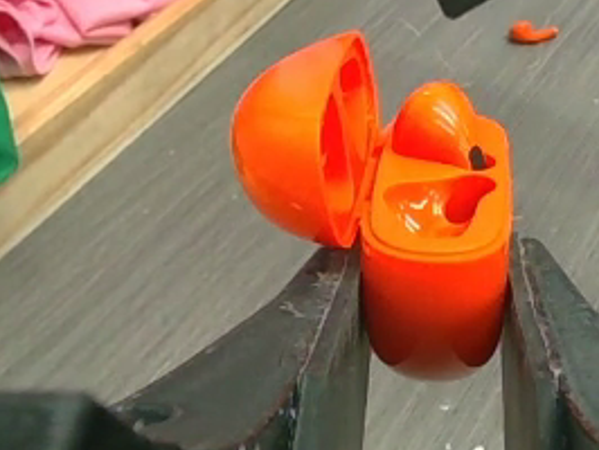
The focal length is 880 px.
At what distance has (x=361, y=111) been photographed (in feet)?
0.447

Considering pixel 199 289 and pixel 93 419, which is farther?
pixel 199 289

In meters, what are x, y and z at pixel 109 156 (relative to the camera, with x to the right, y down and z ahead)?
(-0.106, -0.040, 0.521)

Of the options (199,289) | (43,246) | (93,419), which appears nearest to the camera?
(93,419)

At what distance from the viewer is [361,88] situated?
5.44 inches

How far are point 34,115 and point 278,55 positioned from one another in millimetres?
176

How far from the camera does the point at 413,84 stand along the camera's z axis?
0.549 meters

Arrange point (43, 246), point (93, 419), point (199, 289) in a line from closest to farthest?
point (93, 419) → point (199, 289) → point (43, 246)

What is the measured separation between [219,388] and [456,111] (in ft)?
0.221

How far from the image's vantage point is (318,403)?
0.087m

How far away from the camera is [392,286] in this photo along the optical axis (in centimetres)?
11.7

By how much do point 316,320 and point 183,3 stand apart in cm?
47.2

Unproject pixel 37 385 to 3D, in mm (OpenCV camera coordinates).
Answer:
(-111, 68, 408)

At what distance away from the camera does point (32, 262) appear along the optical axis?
46.6 centimetres

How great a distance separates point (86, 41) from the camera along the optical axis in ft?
1.951

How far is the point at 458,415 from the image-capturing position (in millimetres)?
370

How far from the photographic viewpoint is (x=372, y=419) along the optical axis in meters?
0.374

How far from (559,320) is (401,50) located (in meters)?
0.497

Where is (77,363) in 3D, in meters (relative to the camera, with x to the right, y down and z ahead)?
(-0.096, 0.060, 0.415)

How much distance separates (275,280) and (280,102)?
0.324 m

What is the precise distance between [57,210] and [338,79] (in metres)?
0.393

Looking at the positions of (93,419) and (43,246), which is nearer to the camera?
(93,419)
